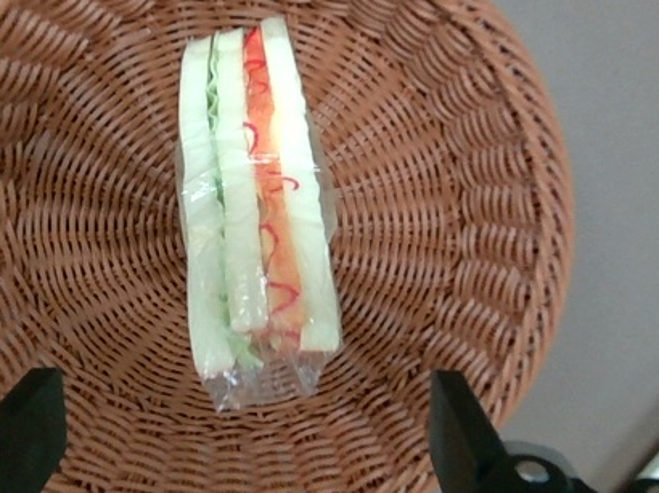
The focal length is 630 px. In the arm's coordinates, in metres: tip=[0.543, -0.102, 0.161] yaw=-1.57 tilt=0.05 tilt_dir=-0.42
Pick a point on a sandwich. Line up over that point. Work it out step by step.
Sandwich: at (254, 211)
Where the gripper would land: (256, 336)
Gap right in the image ≈ -0.001 m
Gap up in the image ≈ 0.035 m
Image right, in the arm's axes = (cos(yaw), sin(yaw)) = (cos(-1.57), sin(-1.57)) = (0.001, -1.000)
Image up, in the arm's axes = (-sin(yaw), cos(yaw)) = (1.000, 0.001)
Move = gap right × image right + gap up × image up = -0.001 × (0.001, -1.000) + 0.035 × (1.000, 0.001) = (0.035, 0.001) m
New position = tip + move = (0.543, -0.102) + (0.035, 0.001) = (0.578, -0.101) m
Distance to move = √(0.035² + 0.001²) = 0.035 m
Lined up before moving (within 0.02 m)? 0.035 ≥ 0.02, so no
